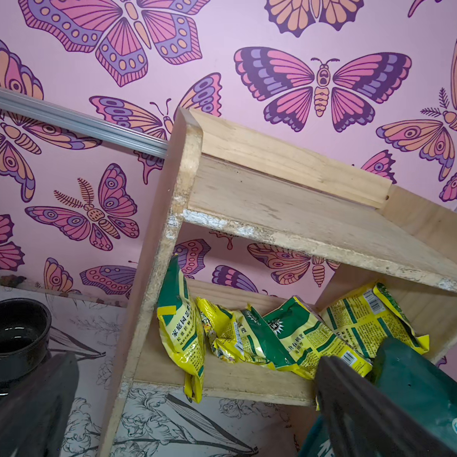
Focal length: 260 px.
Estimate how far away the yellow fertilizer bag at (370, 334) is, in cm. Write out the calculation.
Actual size: about 8.5 cm
Edges: (354, 349), (400, 309)
Apparent size = sqrt((400 - 354)^2 + (349 - 309)^2) = 61 px
Distance = focal length * actual size / apparent size = 260 * 8.5 / 61 = 36.2 cm
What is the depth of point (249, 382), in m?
0.34
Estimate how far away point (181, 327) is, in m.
0.27
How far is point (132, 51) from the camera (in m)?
0.48
